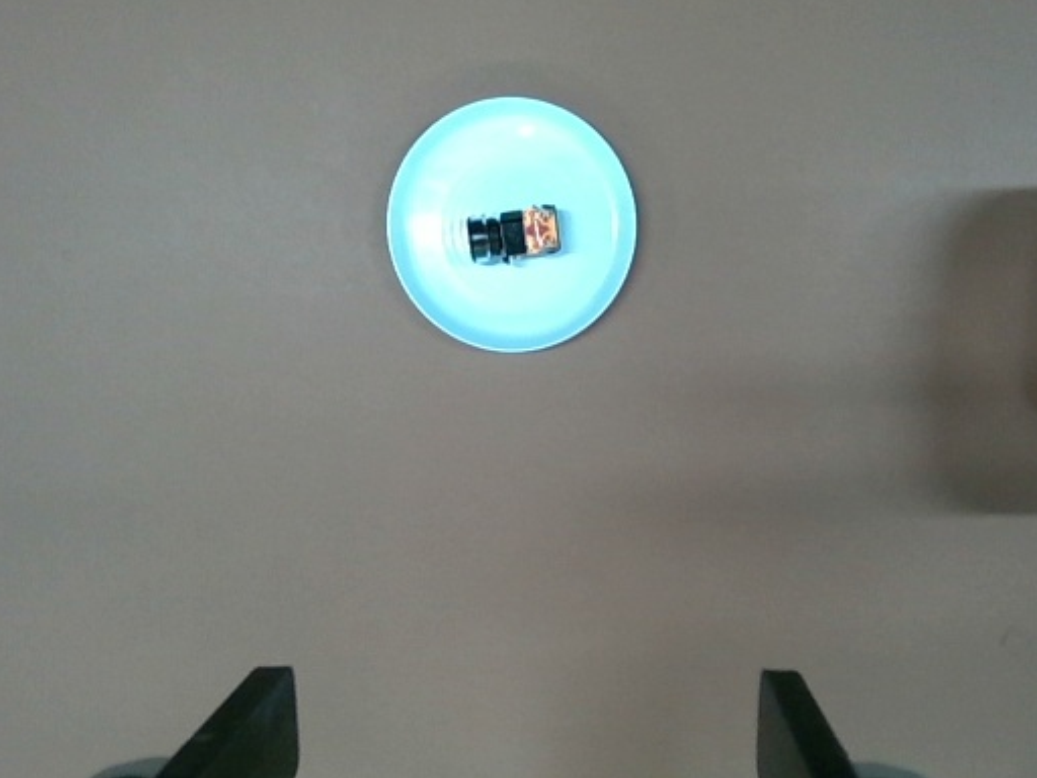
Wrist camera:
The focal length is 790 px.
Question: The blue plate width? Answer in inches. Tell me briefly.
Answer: About 7.3 in, judging by the image.

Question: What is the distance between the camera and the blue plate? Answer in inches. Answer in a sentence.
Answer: It's roughly 23.2 in from the lens.

